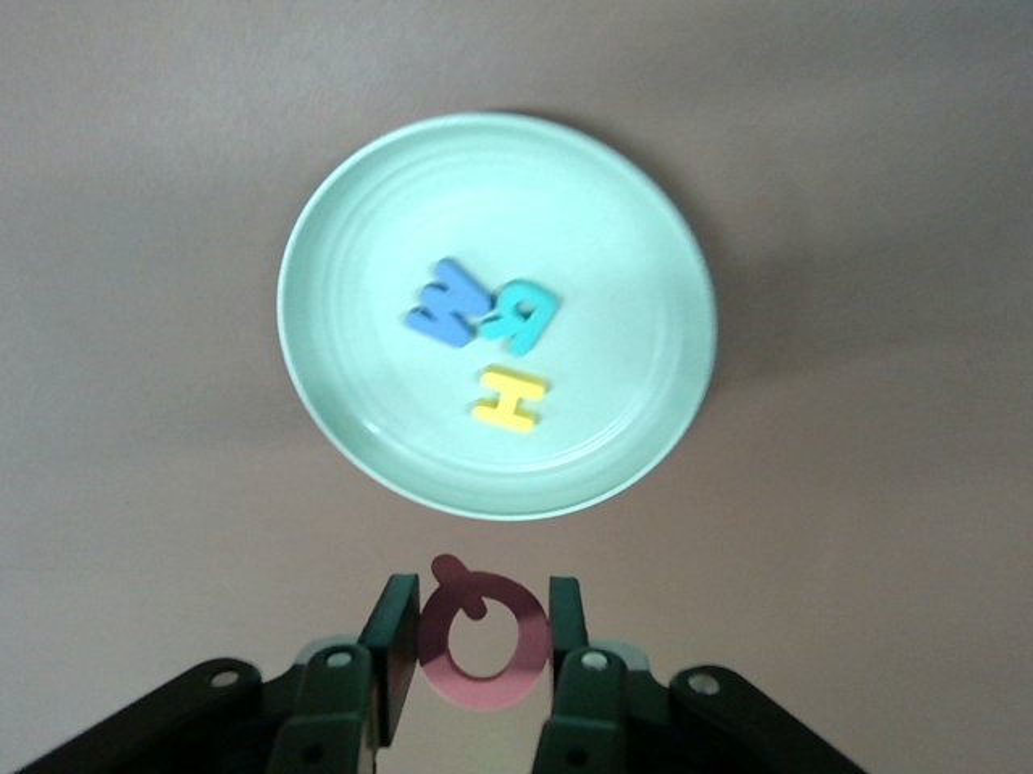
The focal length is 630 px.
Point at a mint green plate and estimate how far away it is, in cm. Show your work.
Pixel: (518, 197)
Endpoints: (278, 316), (714, 316)
Span in the image = 714 − 278 = 436 px
True span ≈ 19.6 cm
Distance from the camera = focal length × true span / span in the image = 630 × 19.6 / 436 = 28.3 cm
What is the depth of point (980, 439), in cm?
31.2
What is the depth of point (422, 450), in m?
0.340
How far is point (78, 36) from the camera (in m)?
0.265
